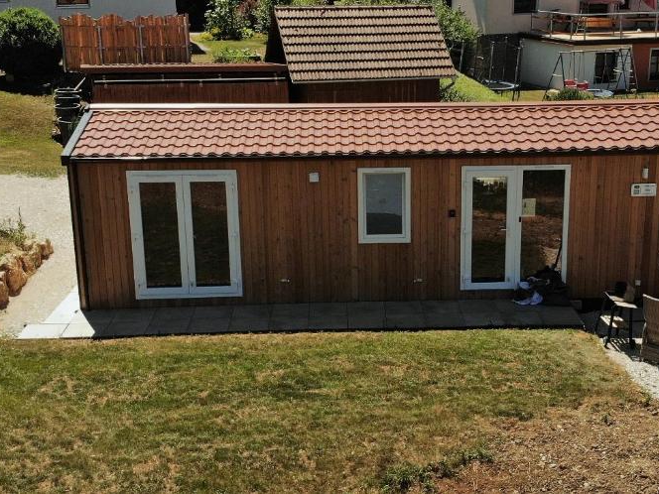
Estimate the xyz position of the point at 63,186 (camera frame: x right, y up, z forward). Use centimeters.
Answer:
(-613, 138, 2180)

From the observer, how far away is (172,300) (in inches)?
548

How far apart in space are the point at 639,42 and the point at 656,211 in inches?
949

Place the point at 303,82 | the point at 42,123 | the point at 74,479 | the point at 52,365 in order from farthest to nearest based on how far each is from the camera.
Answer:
the point at 42,123, the point at 303,82, the point at 52,365, the point at 74,479

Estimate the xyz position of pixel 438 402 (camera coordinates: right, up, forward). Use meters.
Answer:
(1.23, -1.75, 10.65)

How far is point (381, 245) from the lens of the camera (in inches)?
543

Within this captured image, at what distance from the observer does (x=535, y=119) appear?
46.2 feet

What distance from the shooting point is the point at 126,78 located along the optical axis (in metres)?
19.6

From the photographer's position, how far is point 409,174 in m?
13.5

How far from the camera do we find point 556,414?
10.4 meters

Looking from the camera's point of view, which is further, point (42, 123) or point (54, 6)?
point (54, 6)

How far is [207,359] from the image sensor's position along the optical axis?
38.6 ft

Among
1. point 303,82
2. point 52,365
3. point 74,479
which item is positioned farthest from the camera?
point 303,82

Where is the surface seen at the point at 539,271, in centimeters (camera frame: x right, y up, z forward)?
(309, -36, 1385)

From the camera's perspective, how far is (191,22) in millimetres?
46324

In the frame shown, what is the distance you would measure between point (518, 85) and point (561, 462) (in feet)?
84.8

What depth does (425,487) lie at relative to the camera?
9178 mm

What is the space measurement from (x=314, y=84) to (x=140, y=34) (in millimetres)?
7521

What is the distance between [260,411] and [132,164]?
4.56 metres

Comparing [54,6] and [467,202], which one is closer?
[467,202]

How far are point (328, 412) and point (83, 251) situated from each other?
5054 millimetres

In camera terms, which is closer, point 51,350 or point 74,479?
point 74,479

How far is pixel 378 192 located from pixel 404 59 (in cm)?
737
